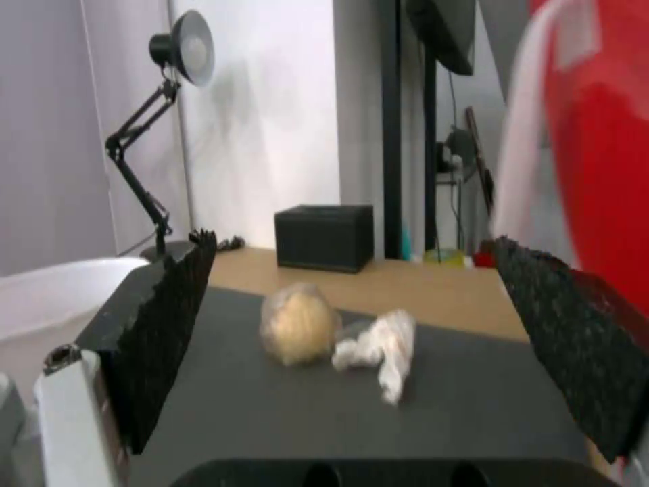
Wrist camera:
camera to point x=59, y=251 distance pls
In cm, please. About 110.7 centimeters.
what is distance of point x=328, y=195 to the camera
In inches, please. About 32.8 inches.
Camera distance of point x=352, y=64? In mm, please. About 832 millimeters.
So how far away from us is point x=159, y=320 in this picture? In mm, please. About 84 millimeters.
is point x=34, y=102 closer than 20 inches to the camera Nope.
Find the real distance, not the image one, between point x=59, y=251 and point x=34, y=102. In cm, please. About 36.0 centimeters.
